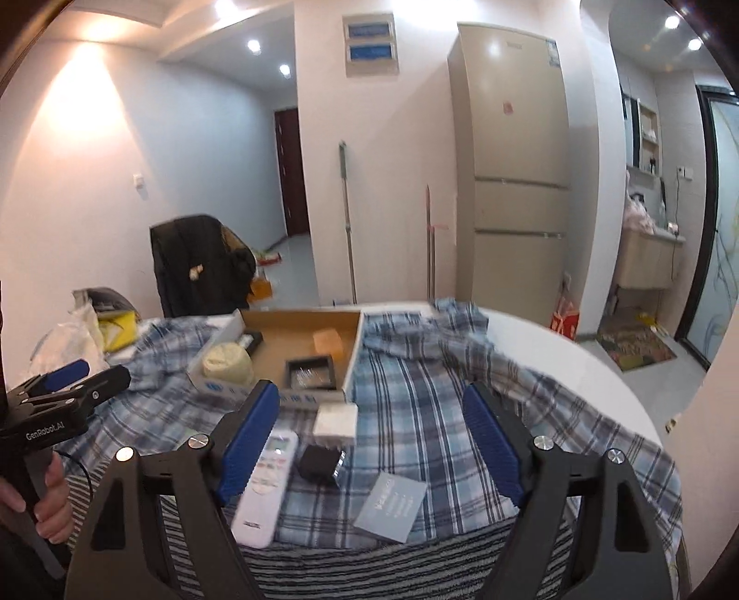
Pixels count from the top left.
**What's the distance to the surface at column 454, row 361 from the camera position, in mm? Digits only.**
378

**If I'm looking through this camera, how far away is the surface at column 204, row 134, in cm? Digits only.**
211.5

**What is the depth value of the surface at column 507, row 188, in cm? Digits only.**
110.1

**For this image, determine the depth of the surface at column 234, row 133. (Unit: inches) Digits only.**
104.8

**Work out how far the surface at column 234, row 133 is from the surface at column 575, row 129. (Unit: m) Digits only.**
3.403

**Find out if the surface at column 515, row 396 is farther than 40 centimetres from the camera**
no

